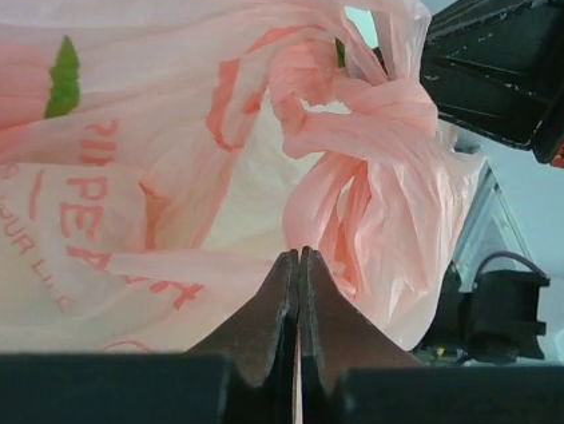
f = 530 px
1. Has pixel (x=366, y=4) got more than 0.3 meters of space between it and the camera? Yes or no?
No.
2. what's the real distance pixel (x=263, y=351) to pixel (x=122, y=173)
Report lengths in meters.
Just about 0.151 meters.
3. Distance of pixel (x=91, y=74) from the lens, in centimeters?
Roughly 20.4 centimeters from the viewpoint.
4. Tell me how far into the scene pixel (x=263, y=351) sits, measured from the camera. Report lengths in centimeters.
Close to 8.1 centimeters.
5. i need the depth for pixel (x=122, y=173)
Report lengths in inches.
That's 8.4 inches.
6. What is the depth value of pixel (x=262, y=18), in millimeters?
Pixel (x=262, y=18) sits about 192 millimeters away.
